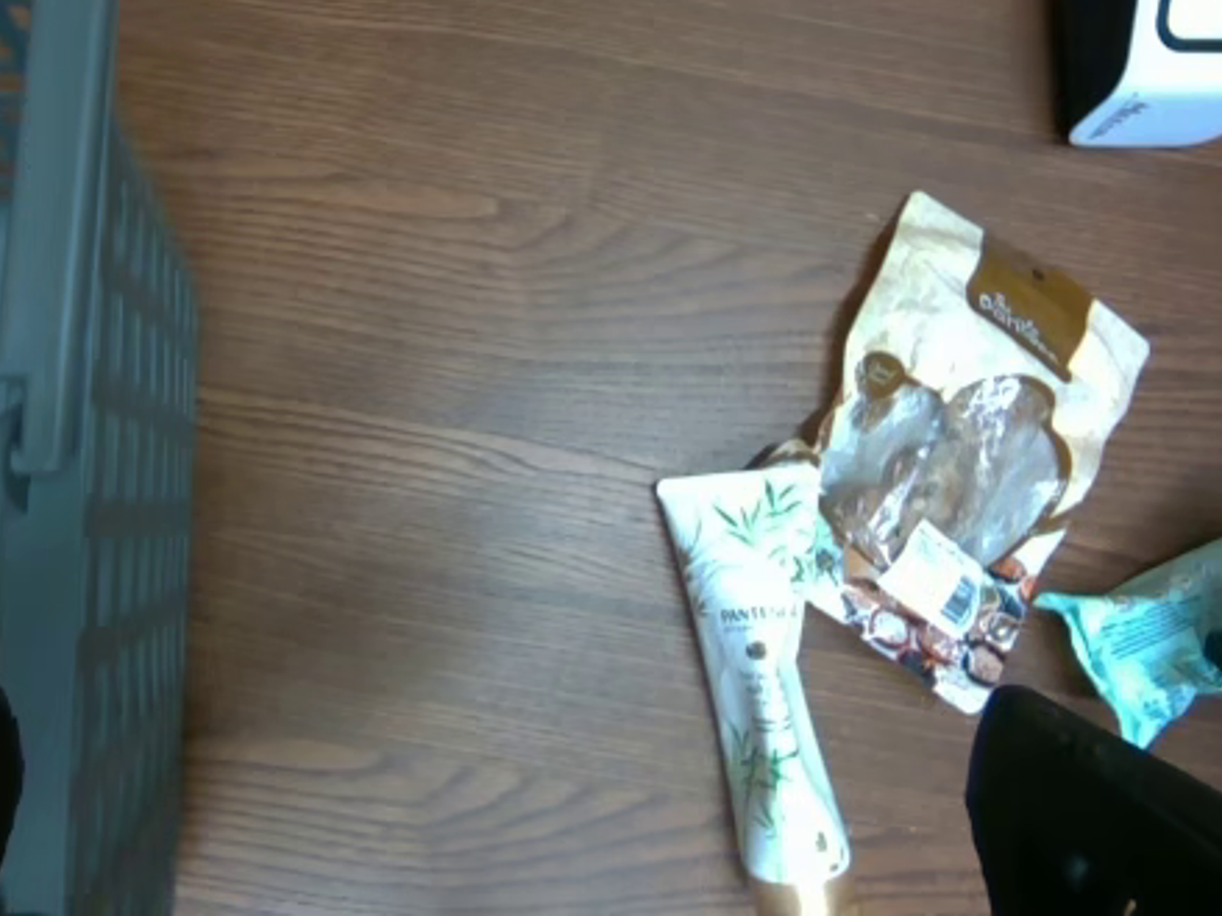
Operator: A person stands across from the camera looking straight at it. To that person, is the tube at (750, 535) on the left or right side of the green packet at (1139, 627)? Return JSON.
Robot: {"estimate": "right"}
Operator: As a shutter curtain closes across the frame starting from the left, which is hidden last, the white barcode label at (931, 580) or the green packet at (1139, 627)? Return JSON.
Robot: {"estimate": "the green packet"}
